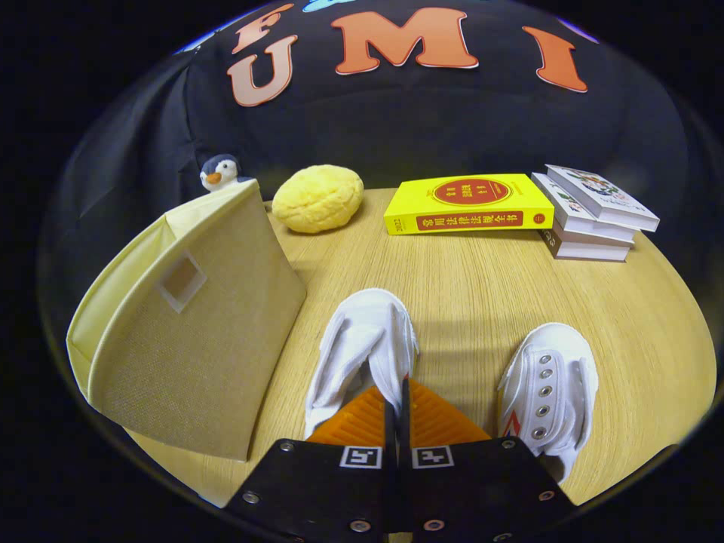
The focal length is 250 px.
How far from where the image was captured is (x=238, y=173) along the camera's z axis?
504 millimetres

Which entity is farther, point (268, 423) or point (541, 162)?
point (541, 162)

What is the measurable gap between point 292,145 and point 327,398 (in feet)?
2.510

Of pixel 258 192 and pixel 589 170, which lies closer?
pixel 258 192

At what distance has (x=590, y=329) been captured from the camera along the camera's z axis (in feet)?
0.577

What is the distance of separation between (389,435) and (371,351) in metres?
0.065

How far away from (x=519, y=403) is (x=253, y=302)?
231mm

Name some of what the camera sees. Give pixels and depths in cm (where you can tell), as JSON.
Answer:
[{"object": "beige fabric storage box", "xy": [209, 354], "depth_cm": 15.1}, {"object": "white shoe", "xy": [362, 343]}, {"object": "yellow bun-shaped cushion", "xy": [318, 198], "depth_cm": 38.8}, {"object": "thick yellow book", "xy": [468, 203], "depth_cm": 34.0}, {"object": "wooden table", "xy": [480, 279], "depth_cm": 28.5}, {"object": "small penguin toy", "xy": [219, 172], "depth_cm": 45.2}]

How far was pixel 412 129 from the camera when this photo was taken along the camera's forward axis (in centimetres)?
51.8

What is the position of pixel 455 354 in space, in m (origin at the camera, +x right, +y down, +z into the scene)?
(0.084, 0.089, 0.205)

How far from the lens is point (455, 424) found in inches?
3.17

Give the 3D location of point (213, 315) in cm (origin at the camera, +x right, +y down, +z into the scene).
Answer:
(-11.5, 3.6, 16.3)

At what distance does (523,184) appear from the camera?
34.7 centimetres

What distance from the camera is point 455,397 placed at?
0.170 metres

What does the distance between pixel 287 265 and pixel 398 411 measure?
0.715 feet

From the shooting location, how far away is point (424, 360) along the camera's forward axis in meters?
0.208

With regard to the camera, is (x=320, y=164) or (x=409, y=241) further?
(x=320, y=164)

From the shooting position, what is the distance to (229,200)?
0.585 ft
